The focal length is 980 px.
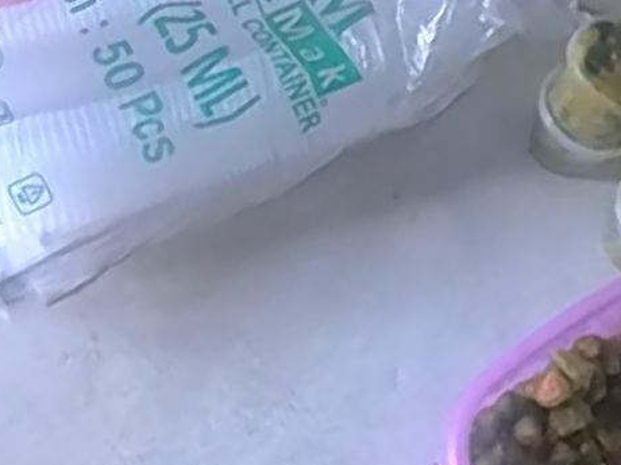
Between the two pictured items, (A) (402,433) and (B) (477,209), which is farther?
(B) (477,209)

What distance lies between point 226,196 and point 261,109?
0.046m

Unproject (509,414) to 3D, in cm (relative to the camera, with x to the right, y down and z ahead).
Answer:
(6.7, 6.1, 35.0)

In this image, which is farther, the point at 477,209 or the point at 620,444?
the point at 477,209

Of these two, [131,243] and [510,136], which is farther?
[510,136]

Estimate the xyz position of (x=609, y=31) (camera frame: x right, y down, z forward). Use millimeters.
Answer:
(106, -72, 353)

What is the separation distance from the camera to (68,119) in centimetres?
34.7

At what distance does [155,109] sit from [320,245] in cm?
8.4

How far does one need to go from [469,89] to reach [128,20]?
148 mm

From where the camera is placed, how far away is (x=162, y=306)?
365mm

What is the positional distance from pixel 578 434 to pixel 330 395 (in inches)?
3.35

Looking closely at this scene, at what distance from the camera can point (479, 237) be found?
390 mm

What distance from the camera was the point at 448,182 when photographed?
1.305ft

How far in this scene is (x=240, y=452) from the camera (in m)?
0.350

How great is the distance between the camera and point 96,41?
348mm

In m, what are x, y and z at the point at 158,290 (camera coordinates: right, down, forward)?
(-0.057, 0.022, 0.367)

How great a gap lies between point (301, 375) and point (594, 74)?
0.148 metres

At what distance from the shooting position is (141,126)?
0.336 meters

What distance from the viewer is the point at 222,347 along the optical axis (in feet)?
1.186

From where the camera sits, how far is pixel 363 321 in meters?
0.370
